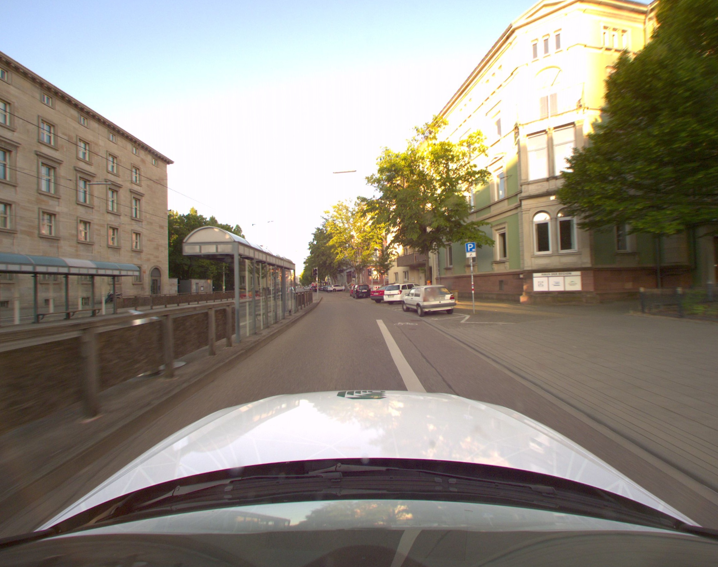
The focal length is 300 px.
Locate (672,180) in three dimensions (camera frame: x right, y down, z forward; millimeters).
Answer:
(11665, -3773, 10978)

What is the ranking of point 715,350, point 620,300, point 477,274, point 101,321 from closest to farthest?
point 101,321
point 715,350
point 620,300
point 477,274

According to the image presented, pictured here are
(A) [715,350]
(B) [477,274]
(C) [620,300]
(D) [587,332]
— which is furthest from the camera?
(B) [477,274]

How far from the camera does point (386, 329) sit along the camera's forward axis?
10.1 m

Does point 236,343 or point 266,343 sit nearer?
point 236,343

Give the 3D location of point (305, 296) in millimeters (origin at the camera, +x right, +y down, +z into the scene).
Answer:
(-3475, 812, 19141)

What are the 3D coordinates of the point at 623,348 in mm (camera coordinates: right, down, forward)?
(5306, 1289, 5971)

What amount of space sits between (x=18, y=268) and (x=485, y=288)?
24.2 meters

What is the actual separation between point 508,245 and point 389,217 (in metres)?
7.88

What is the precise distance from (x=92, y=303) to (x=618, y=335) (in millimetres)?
41509

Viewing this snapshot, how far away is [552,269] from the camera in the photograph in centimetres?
1512

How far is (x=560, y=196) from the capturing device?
37.2ft

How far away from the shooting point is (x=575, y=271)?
14629mm

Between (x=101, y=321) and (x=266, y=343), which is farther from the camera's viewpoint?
(x=266, y=343)

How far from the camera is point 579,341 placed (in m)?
6.76

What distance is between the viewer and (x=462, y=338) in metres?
7.93

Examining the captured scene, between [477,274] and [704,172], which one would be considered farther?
[477,274]

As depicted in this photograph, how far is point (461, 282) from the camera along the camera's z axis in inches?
935

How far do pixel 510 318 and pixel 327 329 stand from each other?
22.9ft

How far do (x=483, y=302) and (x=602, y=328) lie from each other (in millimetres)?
10062

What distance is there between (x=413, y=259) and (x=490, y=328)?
68.0 ft

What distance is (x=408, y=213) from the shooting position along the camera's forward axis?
16869mm

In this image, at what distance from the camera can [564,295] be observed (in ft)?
48.6
